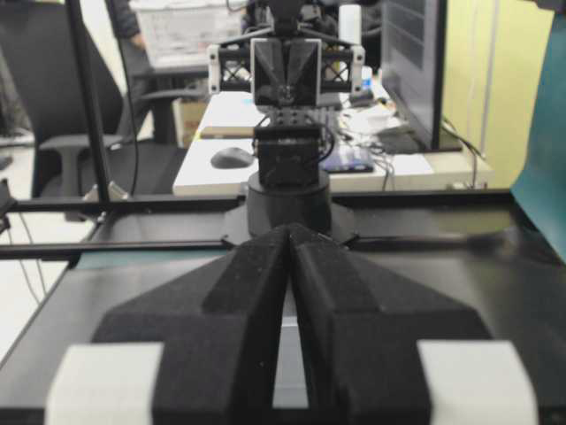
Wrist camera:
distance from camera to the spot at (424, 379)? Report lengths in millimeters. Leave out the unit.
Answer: 78
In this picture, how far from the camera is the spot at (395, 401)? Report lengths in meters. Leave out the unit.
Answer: 0.078
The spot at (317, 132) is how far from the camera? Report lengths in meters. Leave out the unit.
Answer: 0.674
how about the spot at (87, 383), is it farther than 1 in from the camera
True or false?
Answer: true
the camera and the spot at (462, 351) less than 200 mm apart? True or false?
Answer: true
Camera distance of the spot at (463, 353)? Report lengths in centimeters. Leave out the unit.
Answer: 7.8
